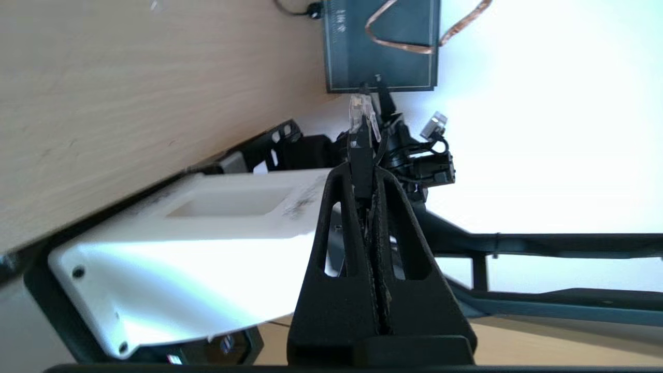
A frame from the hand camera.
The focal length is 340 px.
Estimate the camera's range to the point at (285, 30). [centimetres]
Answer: 59.7 cm.
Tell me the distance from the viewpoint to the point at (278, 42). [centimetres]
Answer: 58.1 cm.
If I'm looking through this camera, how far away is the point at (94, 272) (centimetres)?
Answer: 28.8 cm.
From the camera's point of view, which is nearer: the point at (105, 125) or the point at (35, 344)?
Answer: The point at (35, 344).
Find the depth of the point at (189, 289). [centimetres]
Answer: 28.8 cm.
